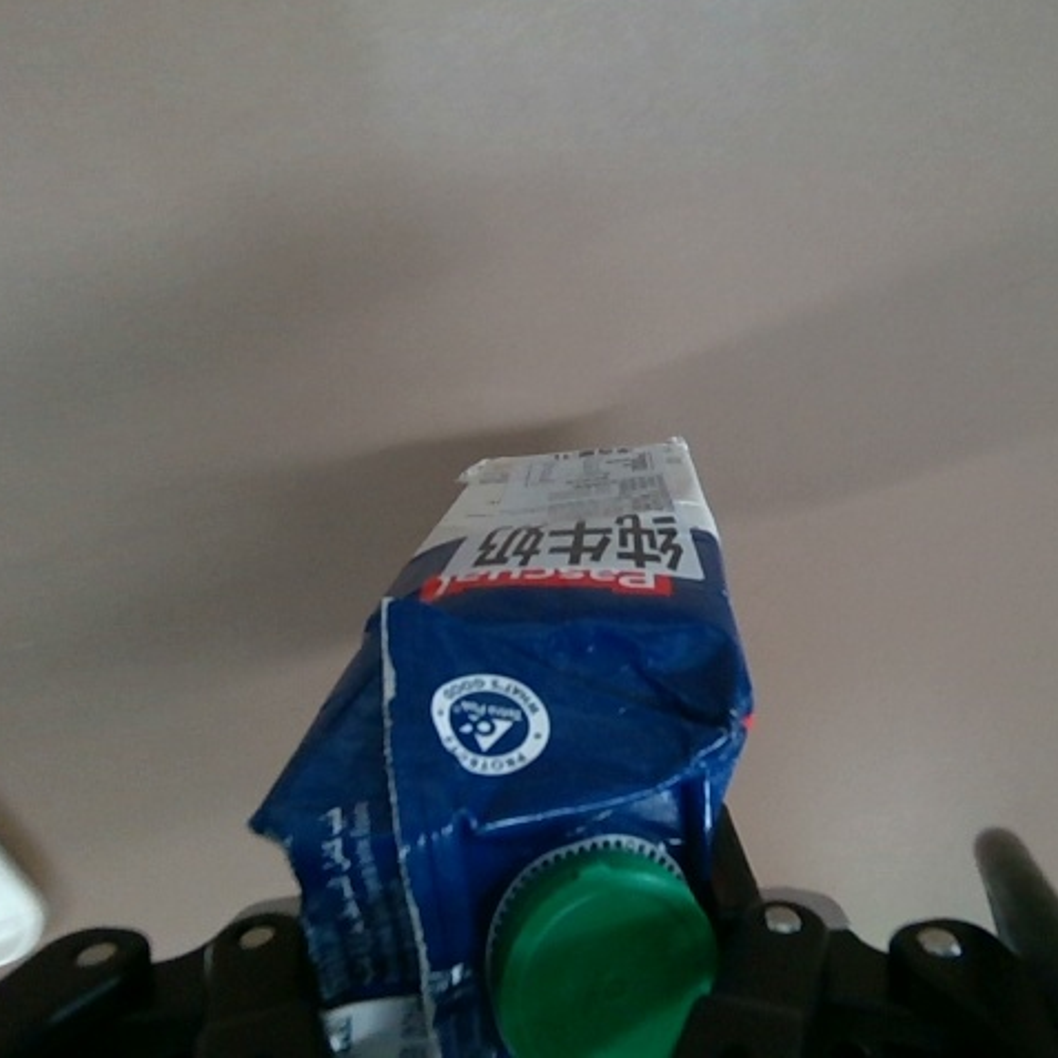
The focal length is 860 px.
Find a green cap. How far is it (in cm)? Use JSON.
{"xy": [593, 959], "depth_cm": 11.0}
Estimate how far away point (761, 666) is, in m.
0.445
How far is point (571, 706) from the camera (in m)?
0.124
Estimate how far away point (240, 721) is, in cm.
41.3
